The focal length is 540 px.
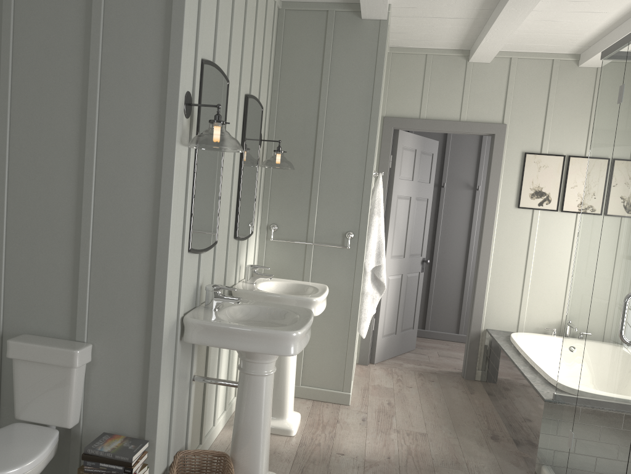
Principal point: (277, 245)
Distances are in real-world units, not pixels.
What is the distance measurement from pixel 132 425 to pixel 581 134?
13.5ft

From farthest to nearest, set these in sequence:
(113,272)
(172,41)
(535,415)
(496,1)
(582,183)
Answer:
(582,183), (496,1), (535,415), (113,272), (172,41)

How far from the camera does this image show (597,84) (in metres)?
4.37

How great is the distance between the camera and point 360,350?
16.0 feet

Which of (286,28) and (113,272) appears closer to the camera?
(113,272)

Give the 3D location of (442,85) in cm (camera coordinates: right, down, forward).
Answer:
(139, -135, 460)

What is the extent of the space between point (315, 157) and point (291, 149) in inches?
7.4

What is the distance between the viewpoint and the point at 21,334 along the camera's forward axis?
7.76 ft

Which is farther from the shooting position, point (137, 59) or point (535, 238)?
point (535, 238)

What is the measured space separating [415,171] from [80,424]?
3748 millimetres

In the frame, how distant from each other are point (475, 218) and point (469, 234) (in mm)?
178

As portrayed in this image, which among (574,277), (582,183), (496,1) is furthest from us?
(582,183)

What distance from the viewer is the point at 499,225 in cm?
461

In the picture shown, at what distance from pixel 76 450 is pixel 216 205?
129cm

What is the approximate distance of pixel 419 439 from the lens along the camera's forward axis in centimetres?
346

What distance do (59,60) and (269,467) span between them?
2251 mm

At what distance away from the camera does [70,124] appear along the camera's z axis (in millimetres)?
2242

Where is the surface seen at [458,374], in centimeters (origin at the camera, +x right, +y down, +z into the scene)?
(162, 115, 487)

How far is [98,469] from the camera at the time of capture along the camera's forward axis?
2144mm

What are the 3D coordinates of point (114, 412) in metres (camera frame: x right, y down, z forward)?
(-0.69, 0.71, 2.32)

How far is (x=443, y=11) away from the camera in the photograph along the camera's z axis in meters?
3.68

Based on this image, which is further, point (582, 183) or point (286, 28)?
point (582, 183)

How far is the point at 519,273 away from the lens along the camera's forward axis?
15.1 ft
